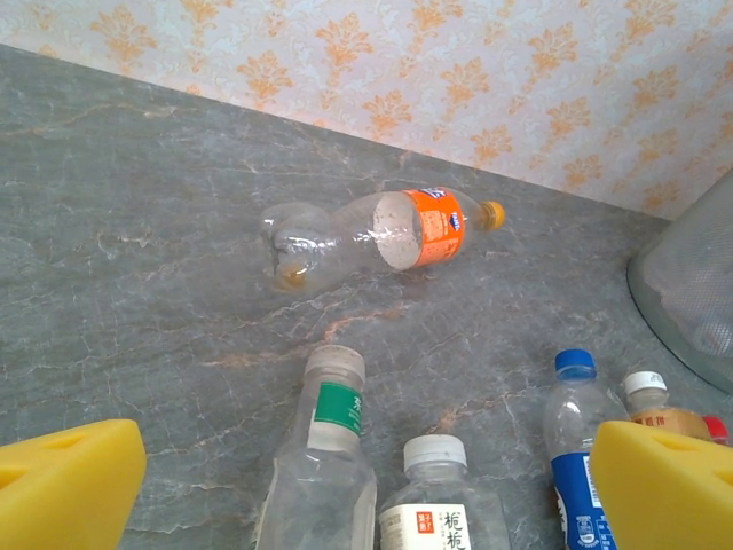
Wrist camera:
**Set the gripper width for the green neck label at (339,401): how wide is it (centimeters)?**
about 2.9 centimeters

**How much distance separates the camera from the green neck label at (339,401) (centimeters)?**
about 27.2 centimeters

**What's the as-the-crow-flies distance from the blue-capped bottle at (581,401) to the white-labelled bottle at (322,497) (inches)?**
about 8.9 inches

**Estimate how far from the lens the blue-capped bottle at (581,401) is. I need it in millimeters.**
about 351 millimeters

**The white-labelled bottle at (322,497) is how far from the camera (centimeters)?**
about 23.7 centimeters

